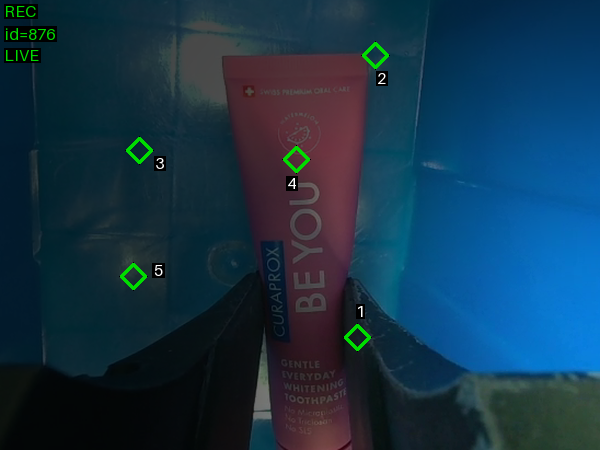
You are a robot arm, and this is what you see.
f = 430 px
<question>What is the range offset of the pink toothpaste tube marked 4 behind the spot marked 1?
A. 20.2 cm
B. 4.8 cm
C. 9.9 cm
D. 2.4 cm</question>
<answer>D.</answer>
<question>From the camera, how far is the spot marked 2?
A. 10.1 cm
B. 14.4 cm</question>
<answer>B.</answer>
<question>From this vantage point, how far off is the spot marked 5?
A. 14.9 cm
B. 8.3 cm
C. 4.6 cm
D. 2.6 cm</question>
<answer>A.</answer>
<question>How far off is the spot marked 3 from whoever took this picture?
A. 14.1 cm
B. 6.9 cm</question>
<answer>A.</answer>
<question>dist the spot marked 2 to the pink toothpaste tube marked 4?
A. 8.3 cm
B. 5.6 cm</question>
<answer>B.</answer>
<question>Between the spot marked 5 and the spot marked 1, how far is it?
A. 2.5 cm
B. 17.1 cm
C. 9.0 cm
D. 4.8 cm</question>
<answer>C.</answer>
